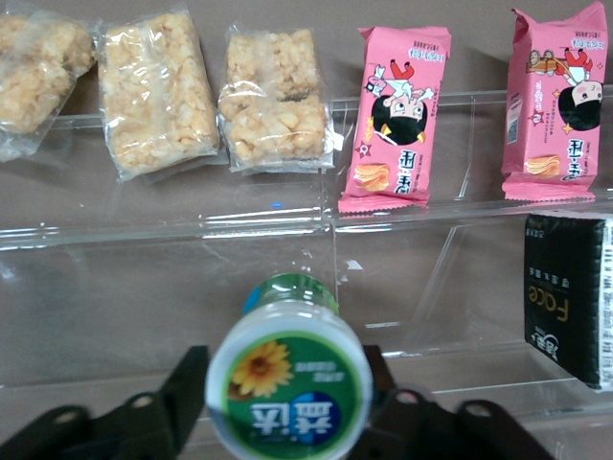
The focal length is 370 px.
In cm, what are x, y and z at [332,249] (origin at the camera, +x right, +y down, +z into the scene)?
(1.7, 1.5, 28.5)

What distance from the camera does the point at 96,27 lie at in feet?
0.862

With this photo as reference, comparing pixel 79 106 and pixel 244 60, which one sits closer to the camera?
pixel 244 60

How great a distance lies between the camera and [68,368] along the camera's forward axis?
27.9 centimetres

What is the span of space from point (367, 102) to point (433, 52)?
5.0cm

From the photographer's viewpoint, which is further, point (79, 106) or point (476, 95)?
point (476, 95)

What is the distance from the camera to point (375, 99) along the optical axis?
21.8cm

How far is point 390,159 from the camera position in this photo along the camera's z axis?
221 mm

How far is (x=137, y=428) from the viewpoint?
0.299 feet

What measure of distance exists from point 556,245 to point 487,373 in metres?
0.167

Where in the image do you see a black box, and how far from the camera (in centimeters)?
[567,298], 16.5 centimeters

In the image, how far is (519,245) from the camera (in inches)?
11.50

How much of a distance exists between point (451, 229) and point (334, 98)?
137 mm

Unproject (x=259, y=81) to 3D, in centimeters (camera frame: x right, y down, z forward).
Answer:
(-3.4, -9.8, 24.2)

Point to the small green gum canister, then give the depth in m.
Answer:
(288,393), 0.118 m

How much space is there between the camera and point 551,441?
0.228m

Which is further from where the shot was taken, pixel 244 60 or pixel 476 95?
pixel 476 95

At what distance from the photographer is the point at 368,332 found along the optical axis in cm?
29.0

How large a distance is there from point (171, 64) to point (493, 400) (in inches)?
13.68
